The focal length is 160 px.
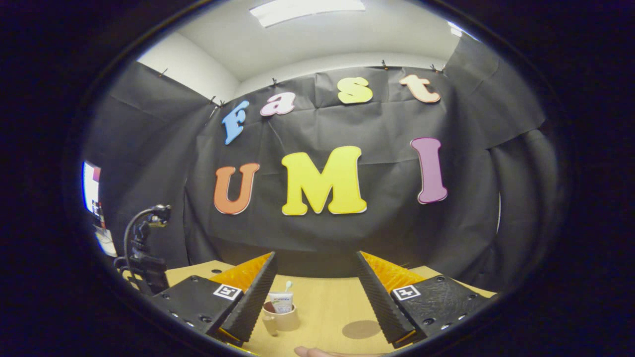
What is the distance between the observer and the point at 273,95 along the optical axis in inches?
36.16

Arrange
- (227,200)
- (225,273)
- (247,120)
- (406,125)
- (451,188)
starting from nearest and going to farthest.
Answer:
(225,273) → (451,188) → (406,125) → (227,200) → (247,120)

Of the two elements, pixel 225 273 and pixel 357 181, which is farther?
pixel 357 181

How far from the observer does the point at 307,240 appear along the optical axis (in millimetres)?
620

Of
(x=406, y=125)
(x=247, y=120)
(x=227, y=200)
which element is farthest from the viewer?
(x=247, y=120)

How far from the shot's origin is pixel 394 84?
702 mm

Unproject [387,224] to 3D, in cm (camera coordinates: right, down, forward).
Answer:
(25.5, 17.7, 56.3)

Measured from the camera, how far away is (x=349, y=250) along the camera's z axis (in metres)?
0.585

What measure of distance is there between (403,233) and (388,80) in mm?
973

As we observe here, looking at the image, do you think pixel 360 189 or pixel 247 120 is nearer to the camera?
pixel 360 189

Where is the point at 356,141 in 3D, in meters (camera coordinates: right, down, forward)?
(0.159, -0.217, 0.679)

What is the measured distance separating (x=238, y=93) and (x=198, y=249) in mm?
2225

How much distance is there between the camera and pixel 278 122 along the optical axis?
824 millimetres

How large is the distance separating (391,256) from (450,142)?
63.4cm

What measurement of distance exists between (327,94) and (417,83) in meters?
0.566

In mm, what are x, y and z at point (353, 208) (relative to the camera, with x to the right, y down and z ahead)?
(129, 107, 610)

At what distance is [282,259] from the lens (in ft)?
2.039

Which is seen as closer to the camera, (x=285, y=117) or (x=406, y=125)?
(x=406, y=125)

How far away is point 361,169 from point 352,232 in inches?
11.28

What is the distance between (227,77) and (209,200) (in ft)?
7.067

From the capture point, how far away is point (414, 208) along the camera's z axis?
54.3cm

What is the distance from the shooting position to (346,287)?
0.509 metres

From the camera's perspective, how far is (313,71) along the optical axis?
1.424 meters
